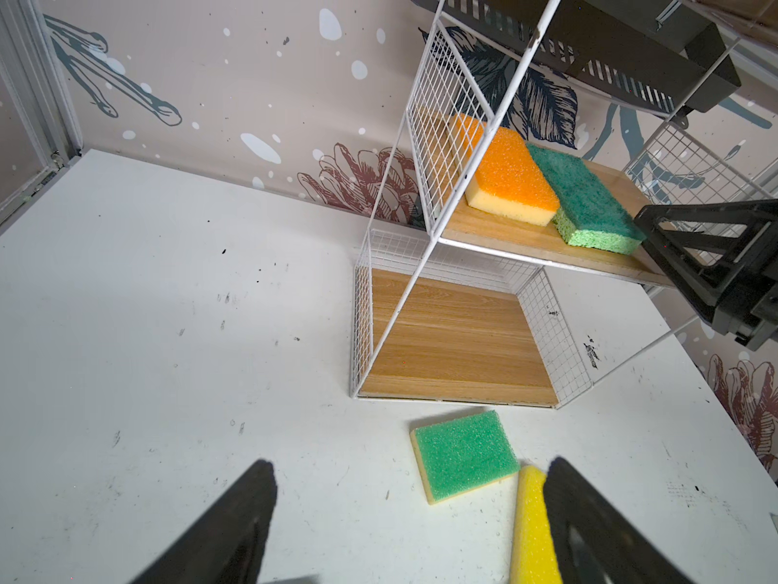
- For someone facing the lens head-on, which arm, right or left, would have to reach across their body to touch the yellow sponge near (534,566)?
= right
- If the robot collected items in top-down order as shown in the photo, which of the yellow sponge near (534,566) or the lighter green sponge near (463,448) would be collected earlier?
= the lighter green sponge
